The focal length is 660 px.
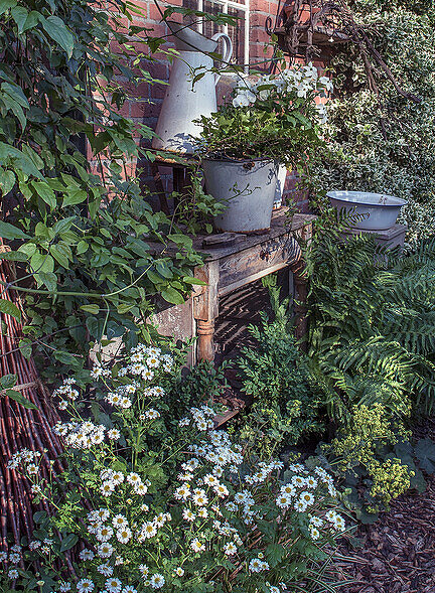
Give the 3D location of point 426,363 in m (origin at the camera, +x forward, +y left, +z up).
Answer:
(2.85, -0.92, -0.29)

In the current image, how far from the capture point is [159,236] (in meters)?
2.04

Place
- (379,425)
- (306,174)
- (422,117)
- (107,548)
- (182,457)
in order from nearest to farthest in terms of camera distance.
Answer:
(107,548) → (182,457) → (379,425) → (306,174) → (422,117)

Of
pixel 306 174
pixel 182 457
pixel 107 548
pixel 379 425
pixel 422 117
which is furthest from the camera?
pixel 422 117

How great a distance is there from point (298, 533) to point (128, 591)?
0.63m

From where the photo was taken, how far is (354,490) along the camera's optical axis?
2605 mm

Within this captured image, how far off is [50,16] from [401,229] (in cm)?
331

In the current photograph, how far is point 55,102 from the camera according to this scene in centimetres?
173

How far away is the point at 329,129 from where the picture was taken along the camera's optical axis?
445 centimetres

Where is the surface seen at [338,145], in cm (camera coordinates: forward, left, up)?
(473, -90, 112)

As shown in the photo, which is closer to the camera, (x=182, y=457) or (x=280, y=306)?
(x=182, y=457)

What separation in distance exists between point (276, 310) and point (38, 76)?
1549 millimetres

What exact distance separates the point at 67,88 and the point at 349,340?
192 cm

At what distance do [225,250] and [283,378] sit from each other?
598 millimetres

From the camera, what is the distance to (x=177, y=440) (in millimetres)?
2072

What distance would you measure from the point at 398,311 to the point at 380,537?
1027mm

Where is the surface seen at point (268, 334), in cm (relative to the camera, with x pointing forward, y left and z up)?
(280, -22, -16)

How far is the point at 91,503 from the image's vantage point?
1.83 meters

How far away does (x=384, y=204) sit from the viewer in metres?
3.85

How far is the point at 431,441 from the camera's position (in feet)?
9.57

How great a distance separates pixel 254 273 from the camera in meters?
2.78

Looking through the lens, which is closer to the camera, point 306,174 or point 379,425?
point 379,425

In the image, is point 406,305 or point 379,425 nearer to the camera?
point 379,425
